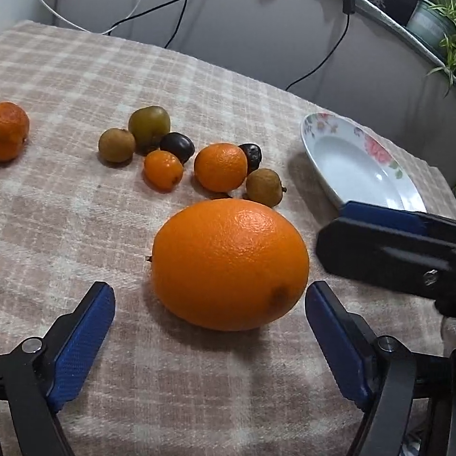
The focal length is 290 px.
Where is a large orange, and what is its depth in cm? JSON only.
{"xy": [228, 263], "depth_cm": 11.0}
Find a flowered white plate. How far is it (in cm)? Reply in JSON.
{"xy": [355, 168], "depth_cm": 30.9}
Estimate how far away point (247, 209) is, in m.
0.124
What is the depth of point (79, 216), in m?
0.159
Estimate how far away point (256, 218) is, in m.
0.121
